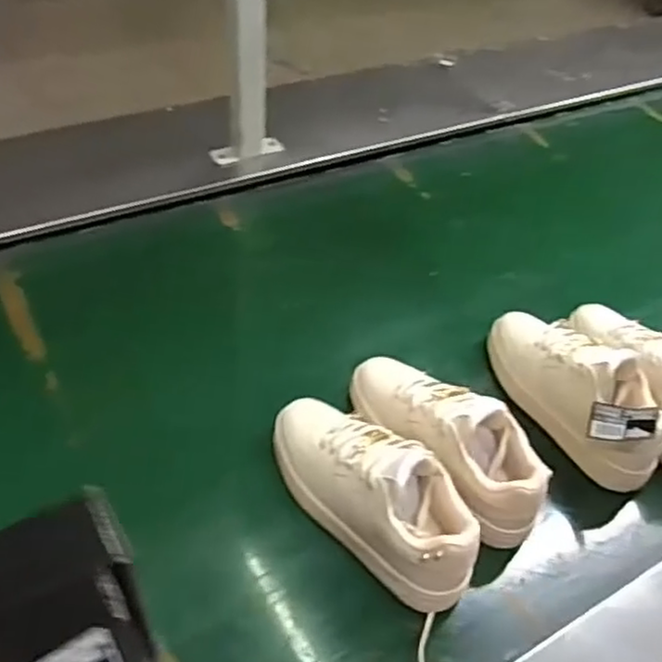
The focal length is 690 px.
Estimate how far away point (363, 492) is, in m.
0.627
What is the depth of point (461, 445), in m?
0.677
